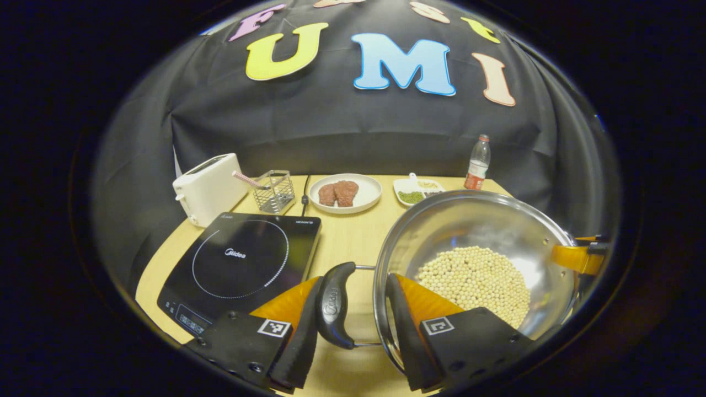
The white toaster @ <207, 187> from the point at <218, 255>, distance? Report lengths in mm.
Roughly 244 mm.
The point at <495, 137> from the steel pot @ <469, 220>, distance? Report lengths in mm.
Roughly 614 mm.
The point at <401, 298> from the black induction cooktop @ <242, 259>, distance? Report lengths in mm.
Roughly 268 mm.
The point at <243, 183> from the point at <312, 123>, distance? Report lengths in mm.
Roughly 340 mm.
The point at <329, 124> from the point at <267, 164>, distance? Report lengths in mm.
Roughly 306 mm.
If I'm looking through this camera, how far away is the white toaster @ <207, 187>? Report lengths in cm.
Close to 35.9 cm.
